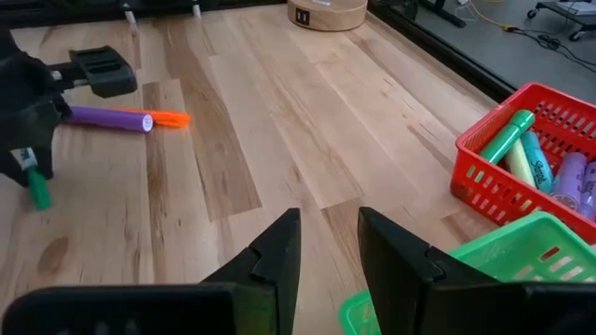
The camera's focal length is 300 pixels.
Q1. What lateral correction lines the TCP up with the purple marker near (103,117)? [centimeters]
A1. left: 21.2 cm

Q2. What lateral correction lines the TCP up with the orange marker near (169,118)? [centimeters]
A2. left: 15.1 cm

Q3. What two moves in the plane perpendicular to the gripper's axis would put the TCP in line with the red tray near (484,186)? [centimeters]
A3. right: 12.9 cm / down: 4.1 cm

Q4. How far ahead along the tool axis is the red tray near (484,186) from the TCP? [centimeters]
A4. 11.8 cm

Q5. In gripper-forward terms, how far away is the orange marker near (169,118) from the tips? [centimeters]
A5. 21.5 cm

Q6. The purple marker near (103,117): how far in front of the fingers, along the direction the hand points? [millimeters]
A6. 203 mm

